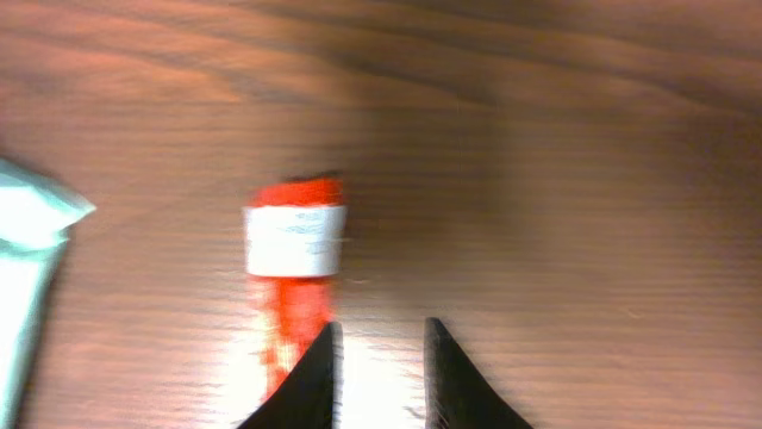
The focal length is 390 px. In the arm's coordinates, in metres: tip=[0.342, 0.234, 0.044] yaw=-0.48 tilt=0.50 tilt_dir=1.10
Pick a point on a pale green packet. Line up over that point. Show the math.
Pale green packet: at (41, 207)
Going straight down, the gripper lands at: (377, 313)
Offset right in the image: about -0.128 m
Offset up in the image: about 0.038 m
Image right, in the arm's axes = (cos(yaw), sin(yaw)) = (cos(-0.48), sin(-0.48)) = (0.887, -0.462)
Image up, in the arm's axes = (-sin(yaw), cos(yaw)) = (0.462, 0.887)
Move = offset right * image right + offset up * image up = -0.128 * (0.887, -0.462) + 0.038 * (0.462, 0.887) = (-0.096, 0.093) m
New position = tip + move = (0.342, 0.234) + (-0.096, 0.093) = (0.246, 0.327) m
Distance to move = sqrt((-0.096)^2 + 0.093^2) = 0.134 m
Lined up already (within 0.02 m)? 0.134 >= 0.02, so no
